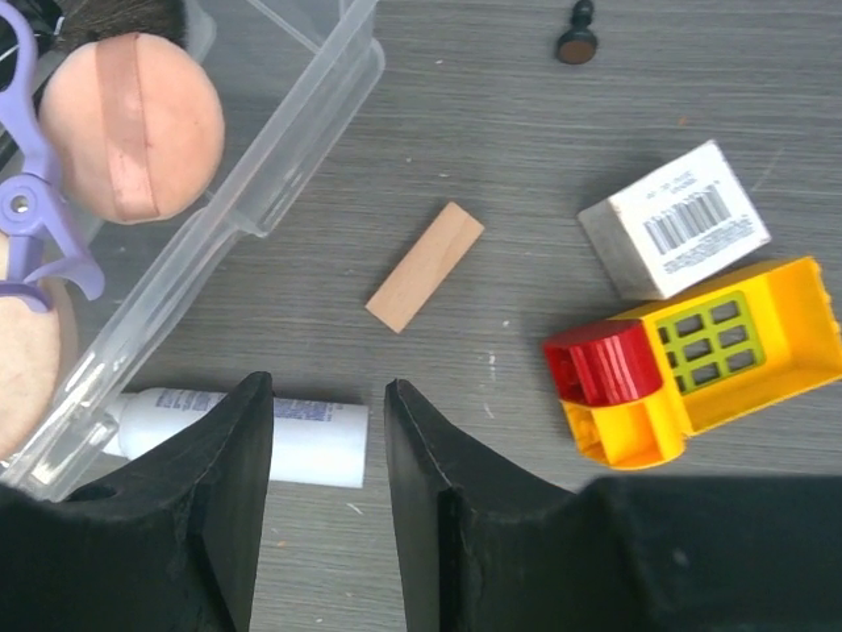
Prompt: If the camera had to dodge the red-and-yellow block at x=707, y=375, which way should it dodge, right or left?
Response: left

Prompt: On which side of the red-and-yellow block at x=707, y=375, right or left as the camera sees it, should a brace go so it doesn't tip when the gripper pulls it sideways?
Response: left

